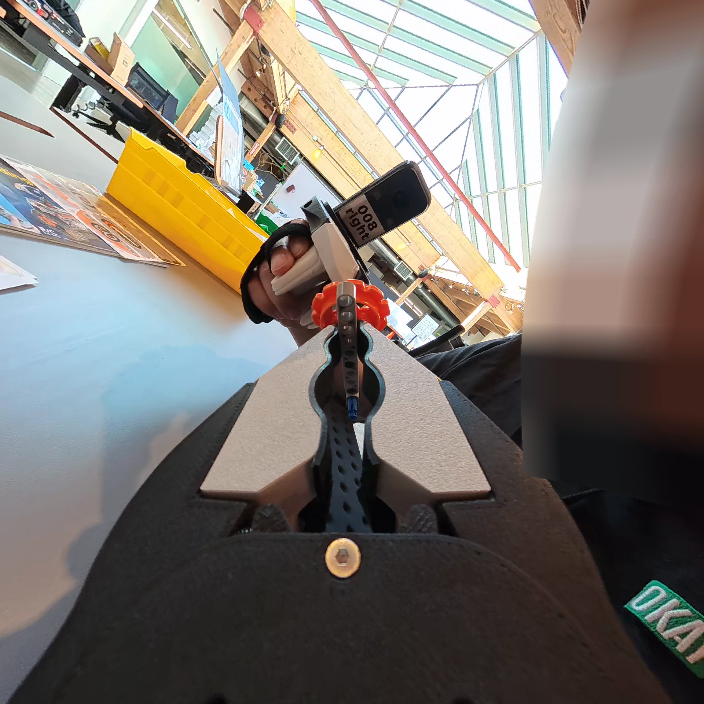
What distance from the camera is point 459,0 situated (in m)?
4.47

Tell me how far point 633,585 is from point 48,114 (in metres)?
1.03

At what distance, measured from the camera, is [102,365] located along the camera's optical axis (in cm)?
20.6

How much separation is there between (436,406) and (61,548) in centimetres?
16.1

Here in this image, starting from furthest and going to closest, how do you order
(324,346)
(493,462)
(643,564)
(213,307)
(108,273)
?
(213,307)
(108,273)
(643,564)
(324,346)
(493,462)

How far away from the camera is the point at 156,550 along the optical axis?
0.06 metres

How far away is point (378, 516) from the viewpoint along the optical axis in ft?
0.89

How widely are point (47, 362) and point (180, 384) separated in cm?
8.3

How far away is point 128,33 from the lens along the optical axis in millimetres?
4819

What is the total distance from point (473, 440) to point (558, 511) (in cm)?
2.1

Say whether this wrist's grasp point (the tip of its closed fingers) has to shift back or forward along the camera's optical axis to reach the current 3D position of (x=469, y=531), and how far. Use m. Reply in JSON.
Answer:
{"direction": "back", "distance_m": 0.095}

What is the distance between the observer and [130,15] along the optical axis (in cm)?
471.2

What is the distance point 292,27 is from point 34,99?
6601 millimetres

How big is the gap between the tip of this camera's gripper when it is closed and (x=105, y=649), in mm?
129

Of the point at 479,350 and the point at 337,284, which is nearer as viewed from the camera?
the point at 337,284

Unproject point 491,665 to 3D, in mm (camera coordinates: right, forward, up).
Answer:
(19, 39, -42)

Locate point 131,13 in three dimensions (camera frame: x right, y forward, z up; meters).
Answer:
(-3.508, 4.705, 5.388)

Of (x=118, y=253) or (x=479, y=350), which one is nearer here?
(x=118, y=253)

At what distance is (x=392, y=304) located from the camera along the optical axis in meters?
4.77

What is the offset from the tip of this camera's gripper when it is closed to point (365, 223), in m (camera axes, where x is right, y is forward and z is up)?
(0.013, 0.129, 0.108)

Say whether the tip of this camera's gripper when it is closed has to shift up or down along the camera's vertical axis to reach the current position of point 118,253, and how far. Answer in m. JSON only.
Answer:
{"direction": "up", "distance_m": 0.097}

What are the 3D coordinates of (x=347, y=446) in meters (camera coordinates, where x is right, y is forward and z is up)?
(-0.006, 0.335, -0.107)

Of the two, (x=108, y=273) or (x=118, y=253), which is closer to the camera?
(x=108, y=273)

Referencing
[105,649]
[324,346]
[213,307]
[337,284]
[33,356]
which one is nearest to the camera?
[105,649]

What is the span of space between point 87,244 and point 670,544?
0.56 meters

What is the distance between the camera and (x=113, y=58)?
85.19 inches

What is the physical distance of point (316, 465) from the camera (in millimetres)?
70
